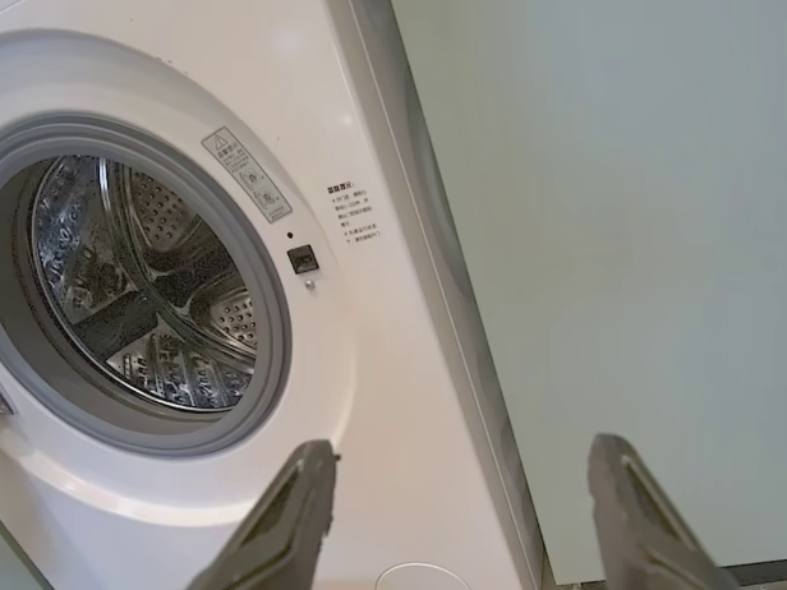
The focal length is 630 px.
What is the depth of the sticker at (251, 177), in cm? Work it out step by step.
Physical size ≈ 8.2 cm
Edges: (213, 134), (284, 216)
Size in pixels = √((284 - 213)² + (216 - 134)²) = 108 px
Depth = focal length × physical size / size in pixels = 630 × 8.2 / 108 = 47.8 cm
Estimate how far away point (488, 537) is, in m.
0.634
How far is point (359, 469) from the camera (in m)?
0.613
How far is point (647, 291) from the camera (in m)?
0.499
